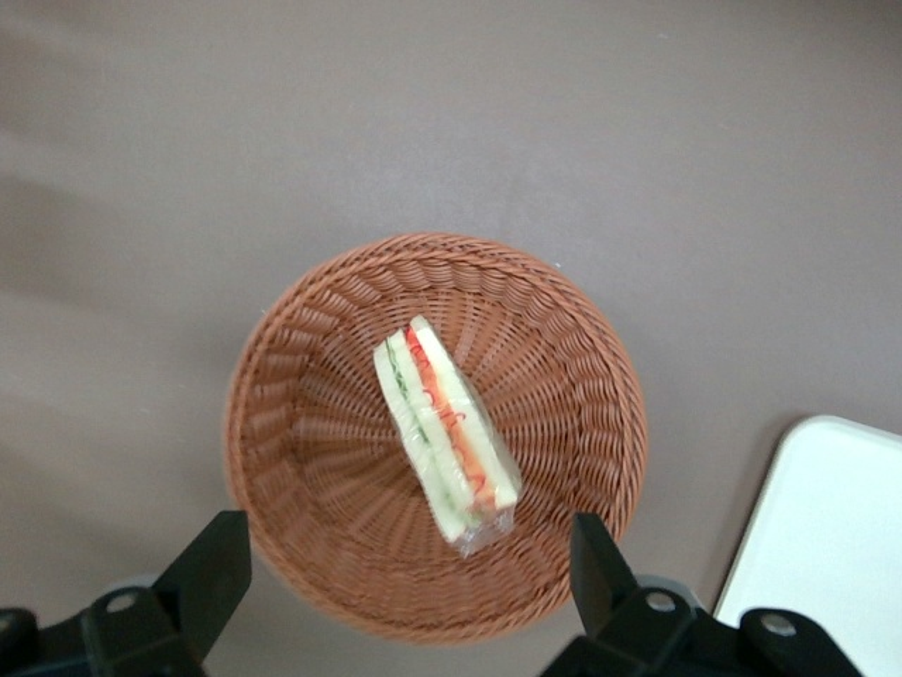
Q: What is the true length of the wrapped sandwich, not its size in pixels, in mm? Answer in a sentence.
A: In real life, the wrapped sandwich is about 153 mm long.
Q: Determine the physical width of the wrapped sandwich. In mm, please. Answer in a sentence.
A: The breadth of the wrapped sandwich is about 54 mm.
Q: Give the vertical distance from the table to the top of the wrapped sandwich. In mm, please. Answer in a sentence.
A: The top of the wrapped sandwich is 130 mm above the table.
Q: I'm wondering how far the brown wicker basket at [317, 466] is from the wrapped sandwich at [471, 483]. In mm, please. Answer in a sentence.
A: The 3D distance between the wrapped sandwich at [471, 483] and the brown wicker basket at [317, 466] comes to 159 mm.
